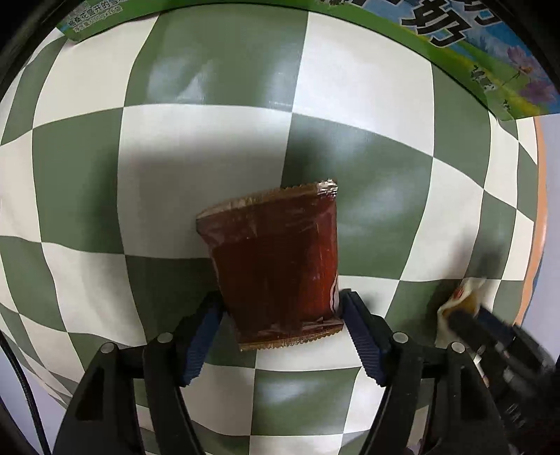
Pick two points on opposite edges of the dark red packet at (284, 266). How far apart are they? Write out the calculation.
Physical size: about 5.5 cm
Opposite edges: (218, 281), (337, 255)
Size in the image = sqrt((337 - 218)^2 + (281 - 255)^2) = 122 px
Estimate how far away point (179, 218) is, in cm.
9.6
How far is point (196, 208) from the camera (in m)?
0.096
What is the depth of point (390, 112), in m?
0.091
